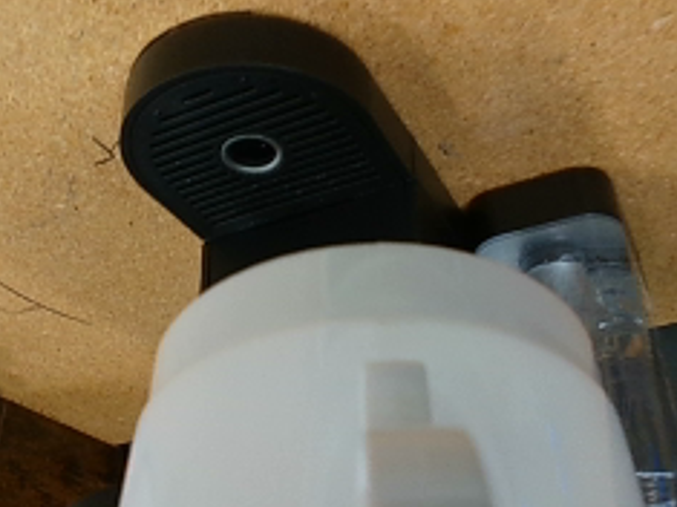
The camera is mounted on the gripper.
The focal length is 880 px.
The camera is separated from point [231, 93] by 36.5 cm.
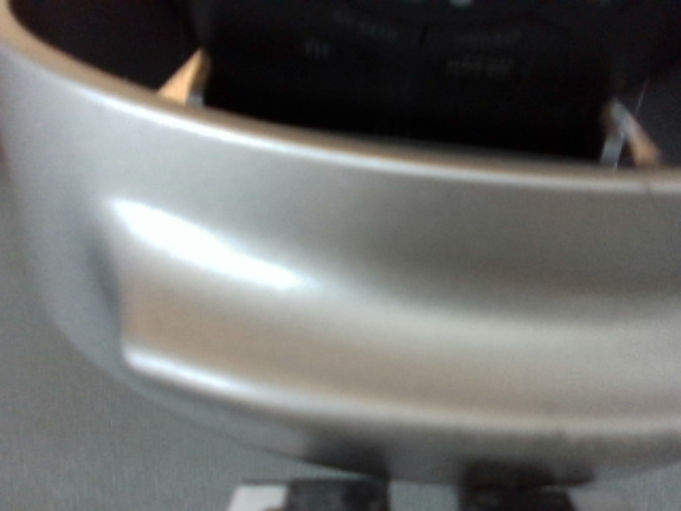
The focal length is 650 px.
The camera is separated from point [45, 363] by 38.3 cm.
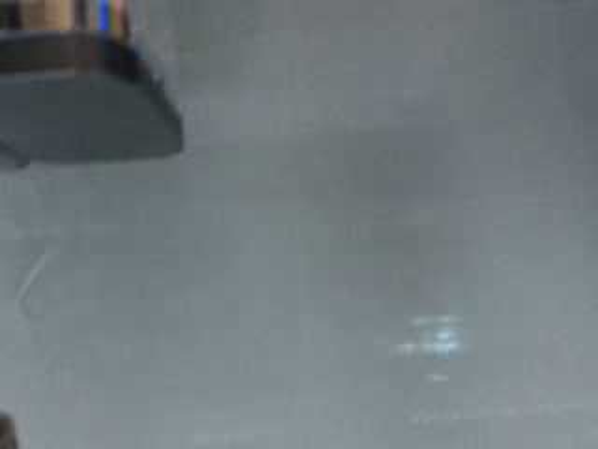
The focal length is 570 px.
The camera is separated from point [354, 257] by 39.2 cm.
